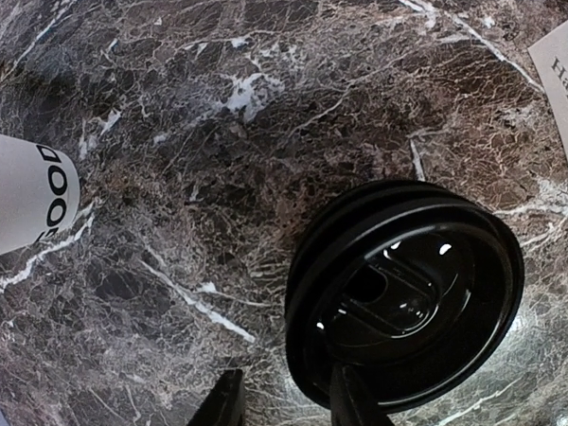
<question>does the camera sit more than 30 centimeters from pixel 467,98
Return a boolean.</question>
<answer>false</answer>
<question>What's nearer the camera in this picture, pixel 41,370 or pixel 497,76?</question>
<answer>pixel 497,76</answer>
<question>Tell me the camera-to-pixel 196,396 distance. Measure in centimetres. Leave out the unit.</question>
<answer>19.3</answer>
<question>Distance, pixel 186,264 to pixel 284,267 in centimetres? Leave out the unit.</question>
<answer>5.8</answer>
